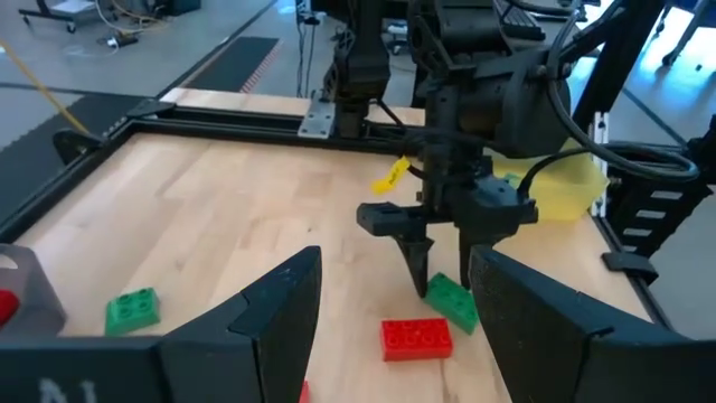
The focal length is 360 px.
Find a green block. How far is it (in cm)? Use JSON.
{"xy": [132, 308], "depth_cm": 33.9}
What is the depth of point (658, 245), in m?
0.662
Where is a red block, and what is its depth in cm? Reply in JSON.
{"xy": [416, 339], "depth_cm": 33.3}
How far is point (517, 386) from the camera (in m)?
0.080
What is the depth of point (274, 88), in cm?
276.0
